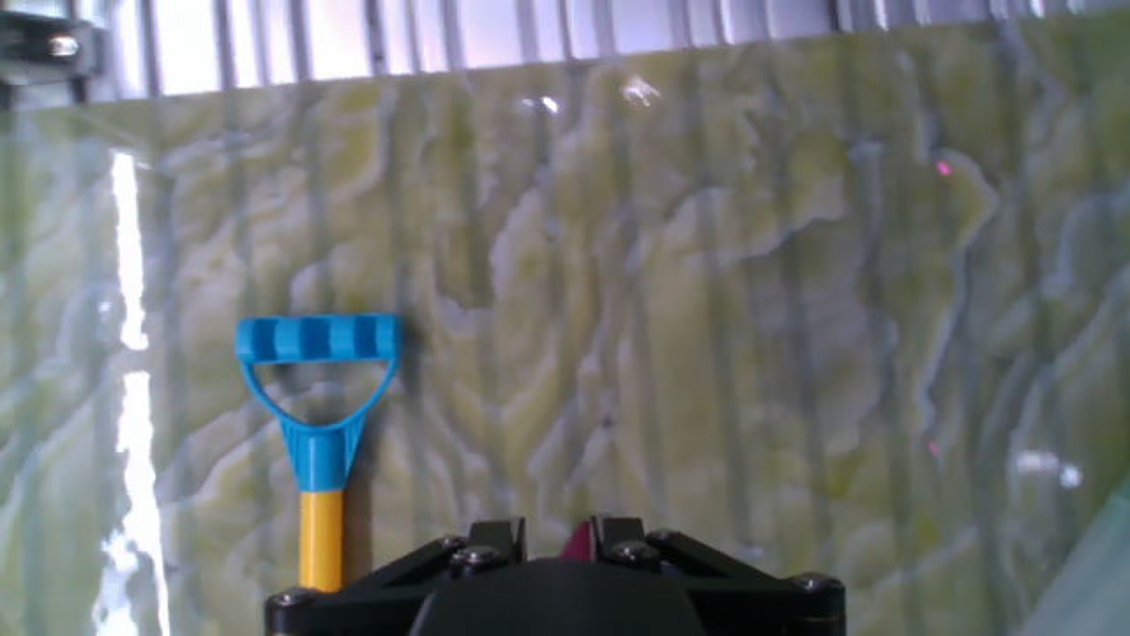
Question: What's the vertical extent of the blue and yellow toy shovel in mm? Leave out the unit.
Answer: 25

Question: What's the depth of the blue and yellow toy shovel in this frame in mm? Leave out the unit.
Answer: 384

